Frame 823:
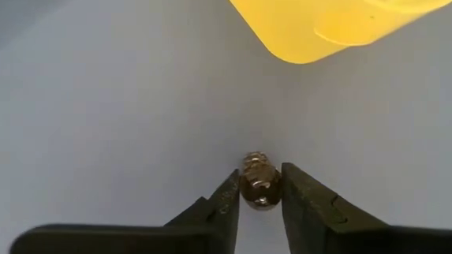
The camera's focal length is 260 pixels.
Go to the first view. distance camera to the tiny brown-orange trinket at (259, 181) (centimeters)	9.7
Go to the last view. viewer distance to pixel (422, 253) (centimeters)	3.5
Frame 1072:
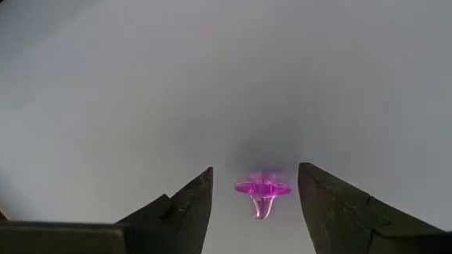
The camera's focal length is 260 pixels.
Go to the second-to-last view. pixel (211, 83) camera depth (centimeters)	11.8
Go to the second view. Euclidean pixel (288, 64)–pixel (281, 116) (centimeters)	2.3
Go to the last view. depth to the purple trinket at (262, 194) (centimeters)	11.8
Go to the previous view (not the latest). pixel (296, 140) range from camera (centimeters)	11.9
